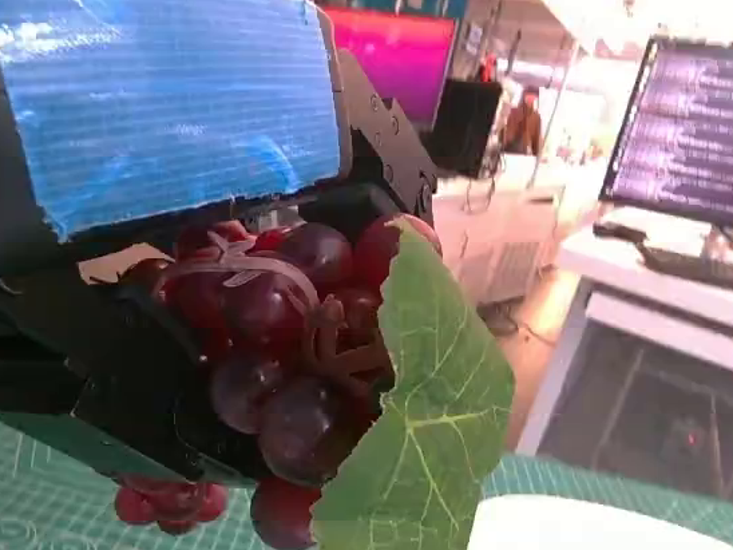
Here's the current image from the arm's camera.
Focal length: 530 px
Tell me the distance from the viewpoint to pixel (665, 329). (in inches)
43.5
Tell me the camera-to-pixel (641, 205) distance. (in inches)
47.8
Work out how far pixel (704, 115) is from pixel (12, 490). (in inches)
51.9
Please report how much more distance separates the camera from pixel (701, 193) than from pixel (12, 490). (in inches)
34.9
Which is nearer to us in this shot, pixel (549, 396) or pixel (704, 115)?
pixel (704, 115)
